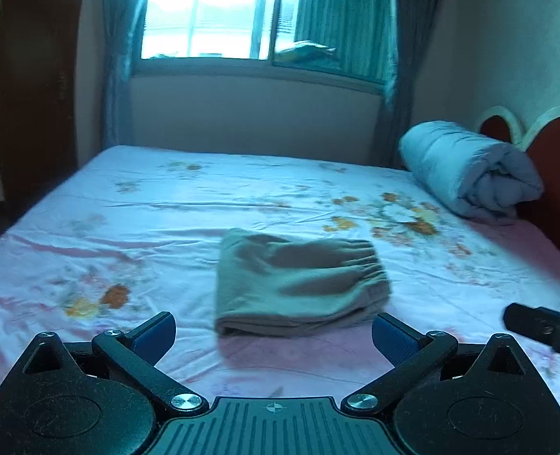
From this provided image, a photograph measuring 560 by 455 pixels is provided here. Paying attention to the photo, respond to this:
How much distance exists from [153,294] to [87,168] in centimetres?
79.6

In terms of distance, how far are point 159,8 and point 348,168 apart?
151.3cm

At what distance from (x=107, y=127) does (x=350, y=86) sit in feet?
4.675

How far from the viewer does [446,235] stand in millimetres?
831

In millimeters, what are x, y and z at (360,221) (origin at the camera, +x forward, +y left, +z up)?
(838, -232, 19)

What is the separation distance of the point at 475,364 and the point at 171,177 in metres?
1.053

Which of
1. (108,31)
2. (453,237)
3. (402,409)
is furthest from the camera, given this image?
(108,31)

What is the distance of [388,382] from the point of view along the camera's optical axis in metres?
0.067

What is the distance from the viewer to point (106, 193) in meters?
0.829

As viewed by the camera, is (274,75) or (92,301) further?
(274,75)

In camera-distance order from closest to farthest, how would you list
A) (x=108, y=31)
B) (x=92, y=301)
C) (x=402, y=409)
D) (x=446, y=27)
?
(x=402, y=409)
(x=92, y=301)
(x=108, y=31)
(x=446, y=27)

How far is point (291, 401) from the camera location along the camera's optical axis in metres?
0.060

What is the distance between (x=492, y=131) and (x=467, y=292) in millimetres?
1146

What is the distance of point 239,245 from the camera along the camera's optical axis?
0.554 m

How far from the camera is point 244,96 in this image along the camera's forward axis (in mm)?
1570

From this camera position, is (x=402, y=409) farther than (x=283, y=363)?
No

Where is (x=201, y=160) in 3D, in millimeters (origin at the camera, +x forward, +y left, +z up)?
(1208, 330, 284)

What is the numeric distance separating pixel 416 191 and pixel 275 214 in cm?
71.2

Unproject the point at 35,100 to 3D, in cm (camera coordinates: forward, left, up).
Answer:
(133.6, 159.0, 86.1)

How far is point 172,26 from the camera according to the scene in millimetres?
1448

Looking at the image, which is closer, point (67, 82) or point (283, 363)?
point (283, 363)

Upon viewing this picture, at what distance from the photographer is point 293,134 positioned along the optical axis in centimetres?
171.3

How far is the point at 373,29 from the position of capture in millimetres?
1605
